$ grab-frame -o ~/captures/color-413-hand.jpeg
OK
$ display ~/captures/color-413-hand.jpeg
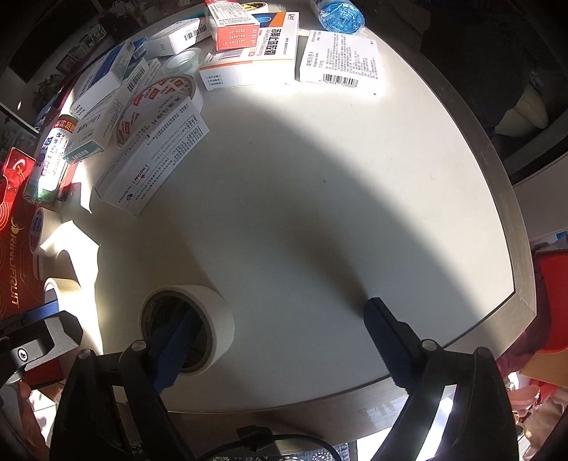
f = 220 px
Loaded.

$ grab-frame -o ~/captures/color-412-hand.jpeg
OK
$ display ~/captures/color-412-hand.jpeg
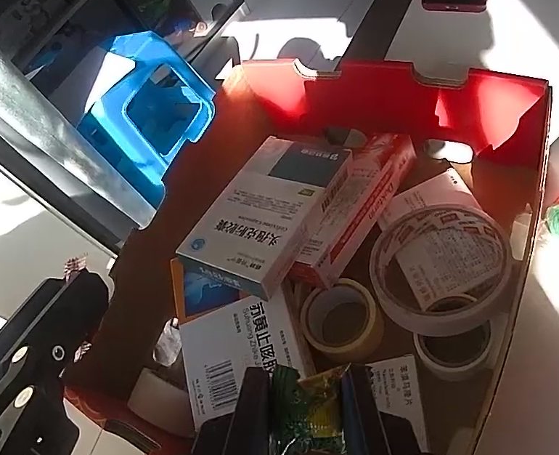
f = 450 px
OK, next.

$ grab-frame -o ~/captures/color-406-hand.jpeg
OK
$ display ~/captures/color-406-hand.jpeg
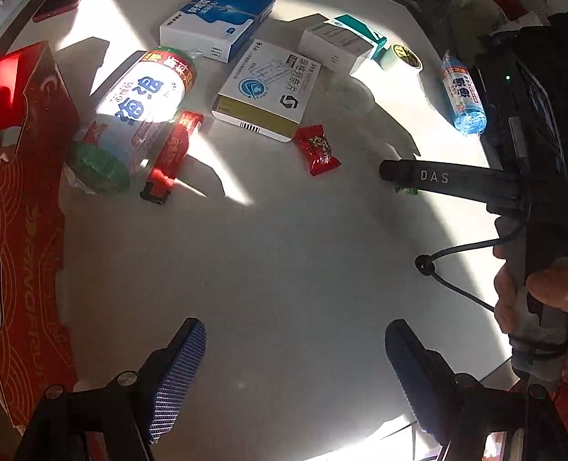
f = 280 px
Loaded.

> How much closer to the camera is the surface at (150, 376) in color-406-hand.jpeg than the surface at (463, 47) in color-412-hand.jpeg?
33.7cm.
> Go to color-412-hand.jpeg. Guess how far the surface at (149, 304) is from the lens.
37.0cm.
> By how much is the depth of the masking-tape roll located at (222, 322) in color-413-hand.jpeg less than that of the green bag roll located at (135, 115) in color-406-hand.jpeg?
3.9cm.
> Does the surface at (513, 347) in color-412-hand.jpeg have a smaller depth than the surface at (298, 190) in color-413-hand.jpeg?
No.
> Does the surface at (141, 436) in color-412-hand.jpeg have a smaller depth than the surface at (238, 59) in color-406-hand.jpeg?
No.
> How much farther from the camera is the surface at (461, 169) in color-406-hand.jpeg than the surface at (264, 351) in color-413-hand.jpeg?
2.1cm.
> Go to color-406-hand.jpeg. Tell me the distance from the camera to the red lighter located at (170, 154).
17.4cm.
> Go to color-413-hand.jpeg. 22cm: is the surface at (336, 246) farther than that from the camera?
No.
